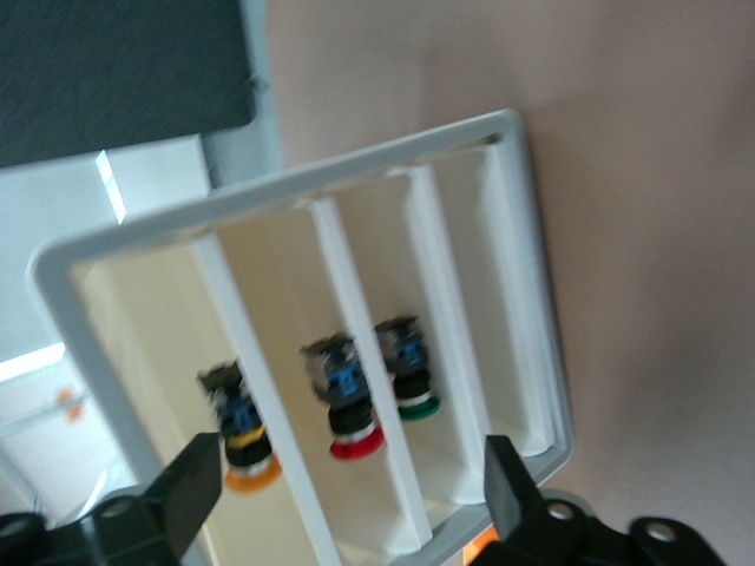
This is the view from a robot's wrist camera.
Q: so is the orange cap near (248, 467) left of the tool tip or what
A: Yes.
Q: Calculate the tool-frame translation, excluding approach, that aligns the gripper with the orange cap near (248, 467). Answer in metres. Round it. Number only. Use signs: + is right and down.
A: -0.07, 0.05
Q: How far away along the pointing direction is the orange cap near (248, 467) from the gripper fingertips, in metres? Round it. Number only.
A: 0.10
